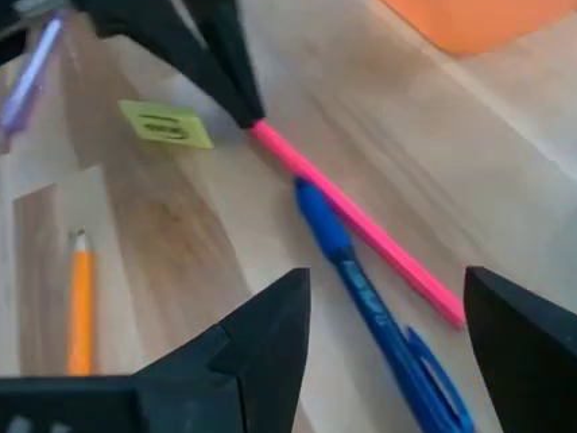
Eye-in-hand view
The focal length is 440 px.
Splitting the image with a vertical line between the orange pencil at (81, 271) and the blue pen at (441, 413), is the orange pencil at (81, 271) in the left or right part? Answer: left
Supposing the image were spun a quarter turn twice, would the blue pen at (441, 413) lie to the left or right of the orange pencil at (81, 271)? Answer: left
